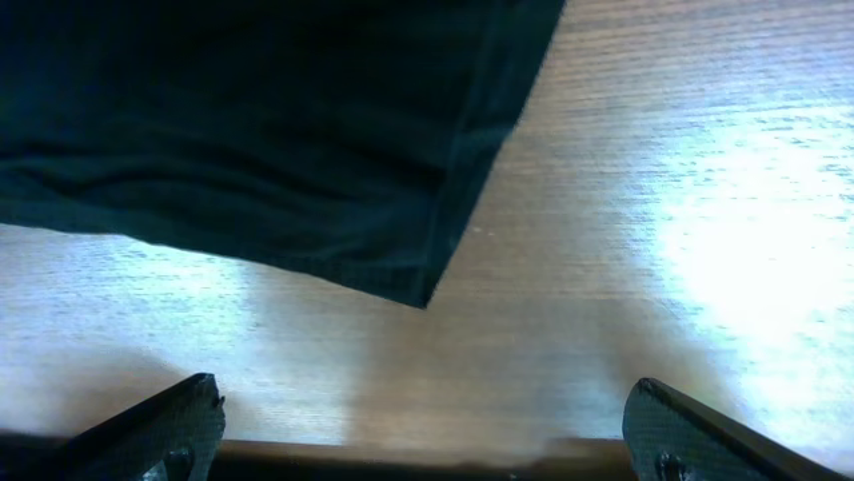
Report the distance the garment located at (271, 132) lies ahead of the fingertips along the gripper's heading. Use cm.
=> around 9.8 cm
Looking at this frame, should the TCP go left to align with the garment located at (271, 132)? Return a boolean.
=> true
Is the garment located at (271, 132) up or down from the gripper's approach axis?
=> up
